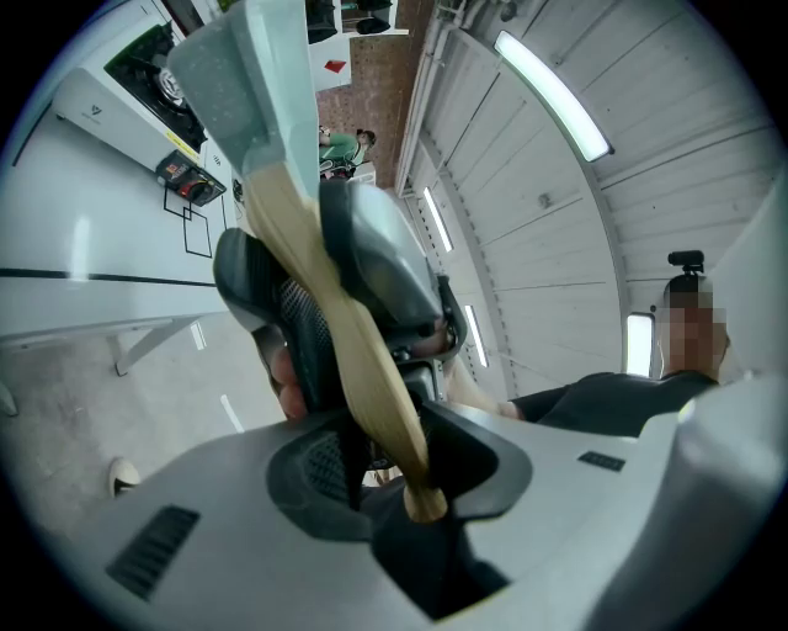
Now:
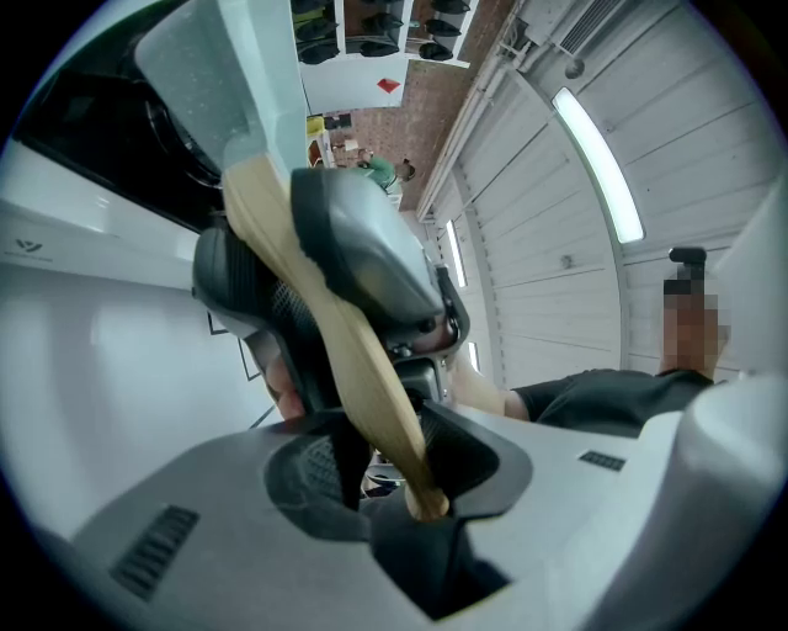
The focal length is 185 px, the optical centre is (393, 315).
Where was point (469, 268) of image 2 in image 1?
[453, 232]
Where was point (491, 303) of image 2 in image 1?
[481, 262]
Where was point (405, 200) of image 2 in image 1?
[381, 178]
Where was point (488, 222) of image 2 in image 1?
[463, 181]
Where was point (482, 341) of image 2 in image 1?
[478, 304]
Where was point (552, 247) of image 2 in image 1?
[527, 190]
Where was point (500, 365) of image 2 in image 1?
[500, 324]
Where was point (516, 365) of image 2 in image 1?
[515, 320]
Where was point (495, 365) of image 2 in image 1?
[495, 325]
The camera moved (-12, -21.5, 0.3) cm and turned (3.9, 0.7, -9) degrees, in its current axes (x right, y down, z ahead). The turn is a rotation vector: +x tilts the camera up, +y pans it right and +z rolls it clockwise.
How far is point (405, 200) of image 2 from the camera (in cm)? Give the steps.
Same point in image 1: (381, 178)
Lens distortion: too large to triangulate
Depth ≈ 357.4 cm
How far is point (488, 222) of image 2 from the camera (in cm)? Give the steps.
Same point in image 1: (463, 181)
Lens distortion: too large to triangulate
Depth ≈ 225.4 cm
